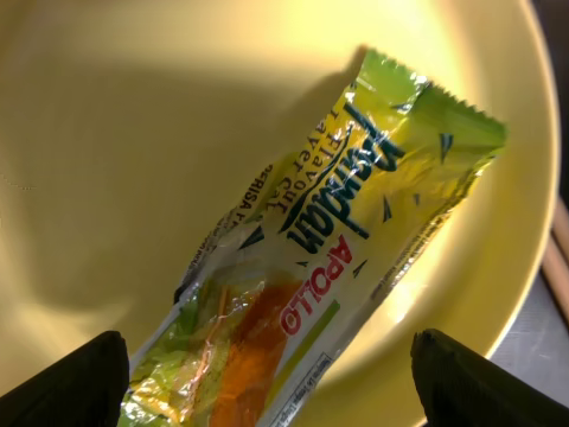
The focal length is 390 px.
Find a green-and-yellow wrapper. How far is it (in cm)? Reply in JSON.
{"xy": [307, 254], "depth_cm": 11.1}
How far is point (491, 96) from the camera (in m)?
0.099
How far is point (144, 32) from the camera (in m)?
0.114
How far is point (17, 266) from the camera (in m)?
0.127
